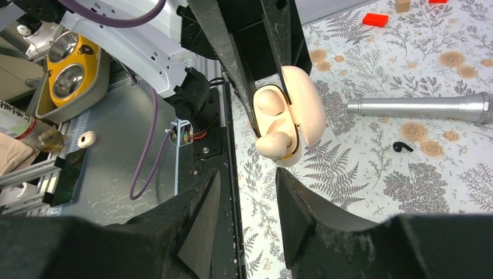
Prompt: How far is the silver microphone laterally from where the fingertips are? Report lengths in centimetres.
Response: Roughly 35.2 centimetres to the right.

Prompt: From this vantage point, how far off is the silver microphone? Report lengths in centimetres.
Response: Depth: 39.5 centimetres.

